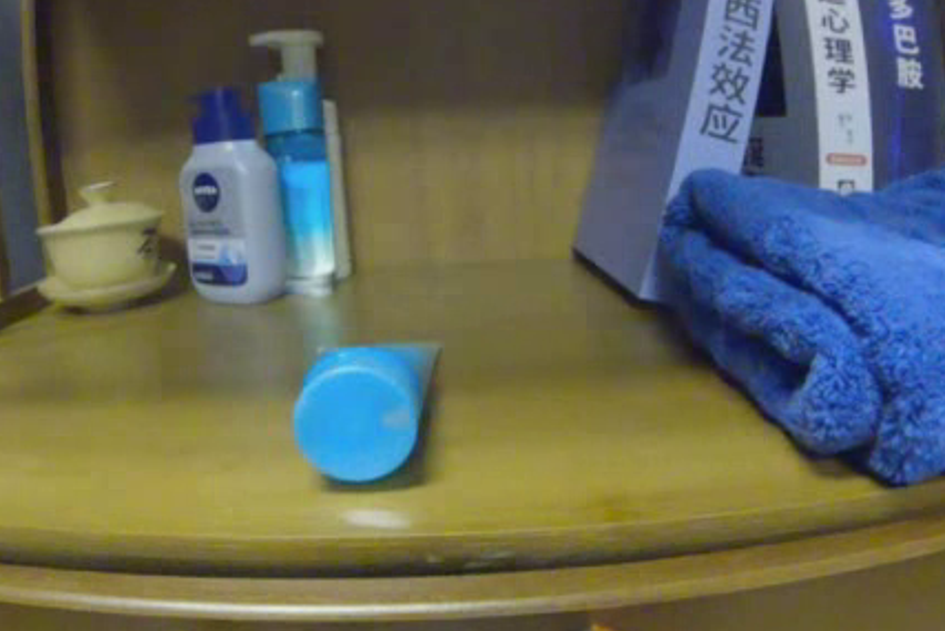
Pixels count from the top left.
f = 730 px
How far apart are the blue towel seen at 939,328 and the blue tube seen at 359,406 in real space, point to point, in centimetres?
Best guess: 13.8 cm.
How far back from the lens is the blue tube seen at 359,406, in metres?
Approximately 0.168 m.
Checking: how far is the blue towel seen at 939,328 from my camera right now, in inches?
It's roughly 5.1 in from the lens.
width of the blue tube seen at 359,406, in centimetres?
3.0 cm
